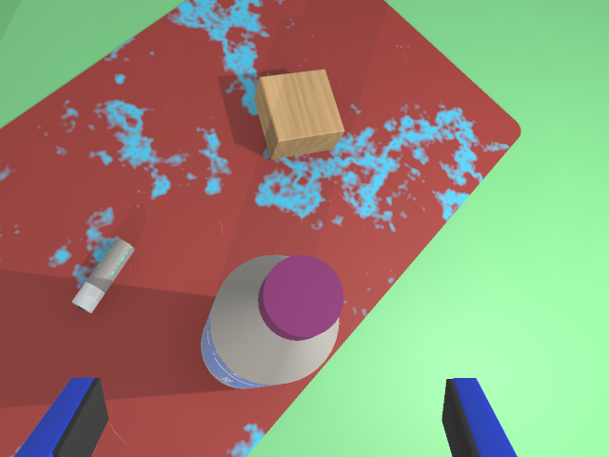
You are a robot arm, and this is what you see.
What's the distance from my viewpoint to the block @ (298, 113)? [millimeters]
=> 392 millimeters
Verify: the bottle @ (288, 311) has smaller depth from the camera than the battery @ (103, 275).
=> yes
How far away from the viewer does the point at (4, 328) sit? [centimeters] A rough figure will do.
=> 34 centimeters
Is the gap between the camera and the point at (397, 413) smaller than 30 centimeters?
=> no
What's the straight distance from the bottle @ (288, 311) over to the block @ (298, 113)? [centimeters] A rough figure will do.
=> 23 centimeters
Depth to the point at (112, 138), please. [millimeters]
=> 390 millimeters
